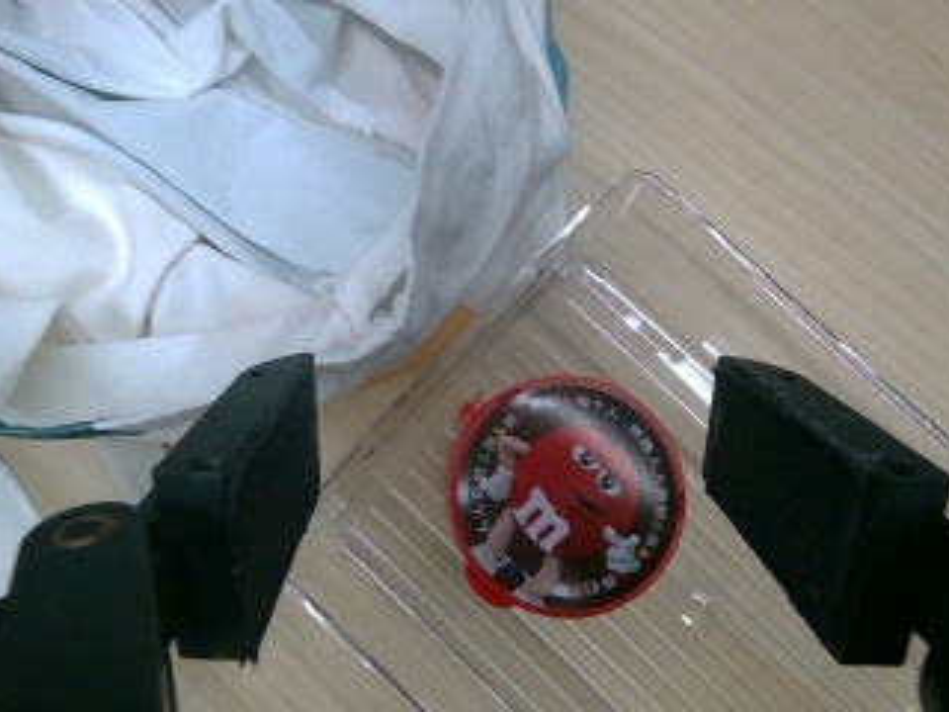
> How wide should I open the fingers to get around the round red candy tin (cm)?
About 6.2 centimetres.
> How far into the scene is the round red candy tin, counting from the camera (cm)?
17.1 centimetres from the camera.
